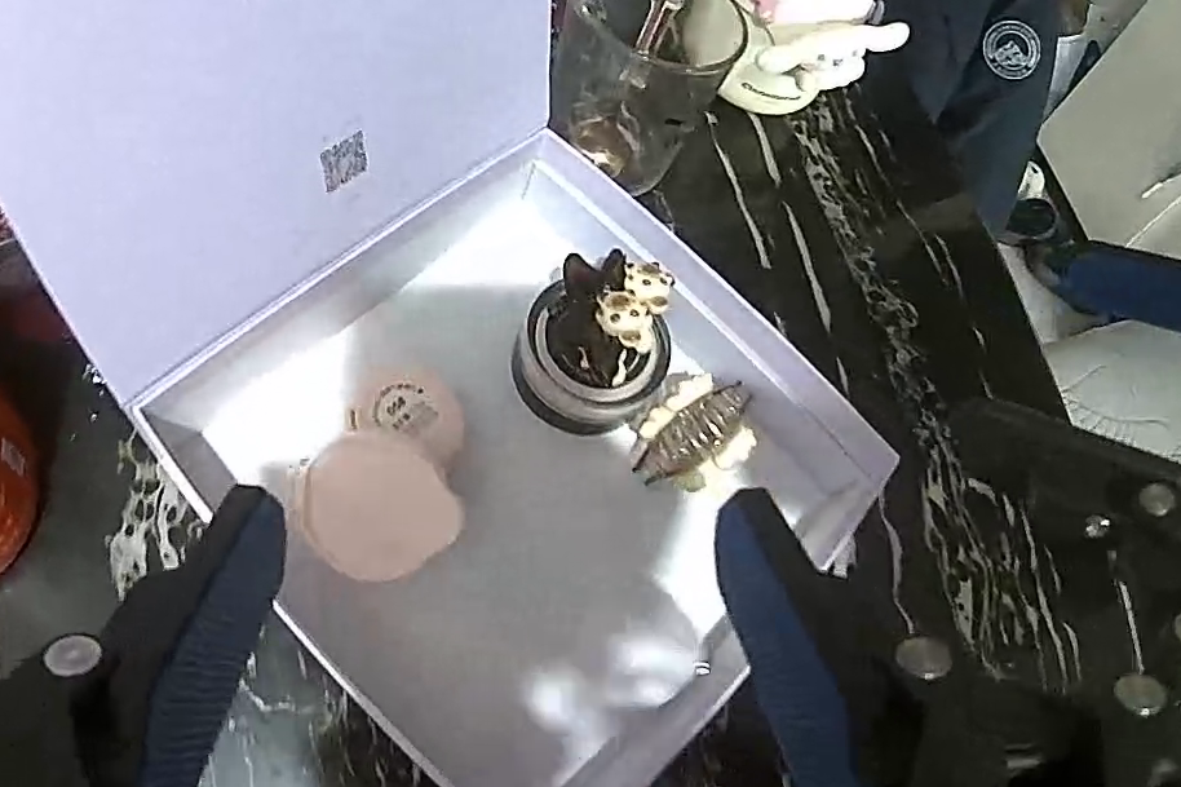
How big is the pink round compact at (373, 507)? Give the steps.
Physical size: about 5.5 cm
Endpoints: (328, 445), (418, 568)
Size in the image = sqrt((418 - 328)^2 + (568 - 445)^2) = 152 px
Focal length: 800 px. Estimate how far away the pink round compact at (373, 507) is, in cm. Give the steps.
Distance from the camera = focal length * physical size / size in the image = 800 * 5.5 / 152 = 28.9 cm
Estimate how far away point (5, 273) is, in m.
0.247
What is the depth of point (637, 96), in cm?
33.4
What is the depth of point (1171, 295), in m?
0.143
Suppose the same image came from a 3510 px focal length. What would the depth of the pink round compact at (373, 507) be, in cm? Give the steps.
Distance from the camera = focal length * physical size / size in the image = 3510 * 5.5 / 152 = 127.0 cm
